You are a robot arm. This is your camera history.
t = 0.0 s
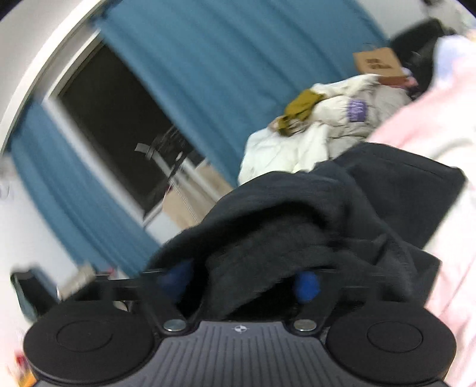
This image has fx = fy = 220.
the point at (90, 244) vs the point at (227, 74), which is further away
the point at (90, 244)

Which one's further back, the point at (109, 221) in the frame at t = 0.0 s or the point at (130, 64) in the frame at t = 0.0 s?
the point at (109, 221) in the frame at t = 0.0 s

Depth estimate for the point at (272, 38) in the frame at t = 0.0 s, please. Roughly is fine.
1.1 meters

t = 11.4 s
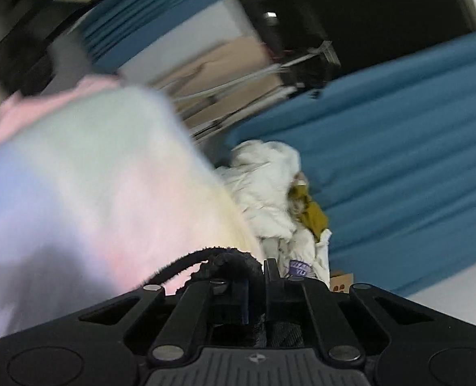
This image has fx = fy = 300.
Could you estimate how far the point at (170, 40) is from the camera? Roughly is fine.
1.6 meters

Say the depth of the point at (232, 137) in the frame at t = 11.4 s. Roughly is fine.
1.7 meters

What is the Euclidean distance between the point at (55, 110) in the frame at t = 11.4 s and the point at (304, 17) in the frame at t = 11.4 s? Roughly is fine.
1.6 meters

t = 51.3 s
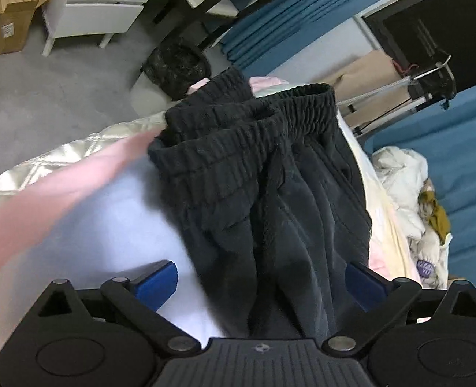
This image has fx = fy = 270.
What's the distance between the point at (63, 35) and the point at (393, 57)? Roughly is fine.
1.8 meters

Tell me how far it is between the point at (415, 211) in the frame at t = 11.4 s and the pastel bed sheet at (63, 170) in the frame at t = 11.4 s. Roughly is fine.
2.0 meters

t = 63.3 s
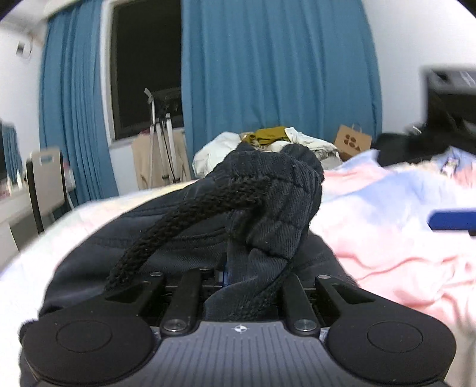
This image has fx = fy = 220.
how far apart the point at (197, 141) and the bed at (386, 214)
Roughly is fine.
1.5 meters

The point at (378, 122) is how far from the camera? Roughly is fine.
1.7 meters

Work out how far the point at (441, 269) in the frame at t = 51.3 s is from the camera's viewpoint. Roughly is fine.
1.2 meters

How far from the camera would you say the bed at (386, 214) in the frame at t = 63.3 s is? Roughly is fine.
0.3 meters

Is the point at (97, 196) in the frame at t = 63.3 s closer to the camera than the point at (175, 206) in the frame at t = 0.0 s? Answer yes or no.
no

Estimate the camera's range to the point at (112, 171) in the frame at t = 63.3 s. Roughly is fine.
1.6 meters

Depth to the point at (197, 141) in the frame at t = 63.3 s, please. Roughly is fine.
1.6 meters

